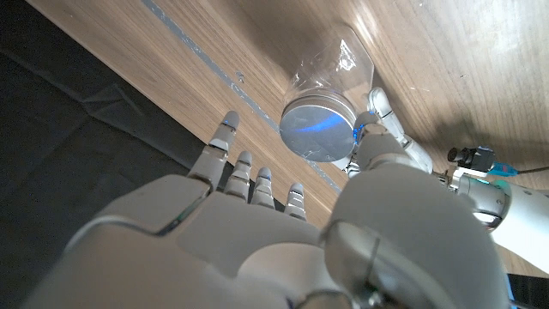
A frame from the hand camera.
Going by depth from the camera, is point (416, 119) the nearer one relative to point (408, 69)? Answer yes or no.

no

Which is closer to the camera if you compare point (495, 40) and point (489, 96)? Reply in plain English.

Point (495, 40) is in front.

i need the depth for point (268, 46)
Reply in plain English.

Point (268, 46) sits about 23.7cm away.

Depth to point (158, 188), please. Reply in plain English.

Maybe 6.8cm.

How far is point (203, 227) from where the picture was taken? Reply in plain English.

About 5.9cm.

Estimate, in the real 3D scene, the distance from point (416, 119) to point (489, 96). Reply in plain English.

Roughly 6.7cm.

